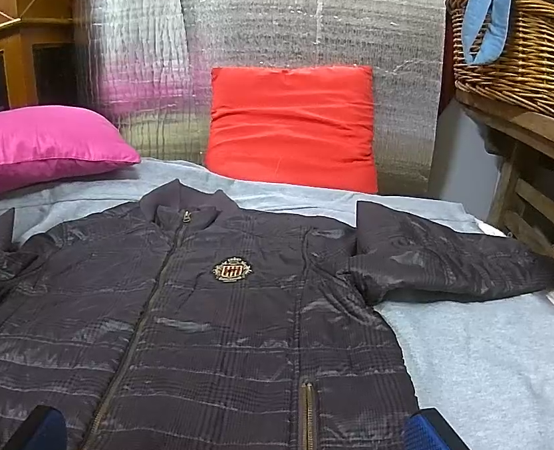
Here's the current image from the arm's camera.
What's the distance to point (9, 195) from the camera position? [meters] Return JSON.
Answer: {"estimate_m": 0.64}
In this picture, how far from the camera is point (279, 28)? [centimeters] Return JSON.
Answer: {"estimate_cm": 97}
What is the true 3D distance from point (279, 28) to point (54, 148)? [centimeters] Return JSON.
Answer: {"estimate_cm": 65}
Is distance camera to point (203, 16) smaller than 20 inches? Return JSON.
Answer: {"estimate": false}
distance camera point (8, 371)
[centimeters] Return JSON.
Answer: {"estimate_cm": 31}
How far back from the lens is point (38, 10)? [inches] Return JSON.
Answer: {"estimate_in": 33}
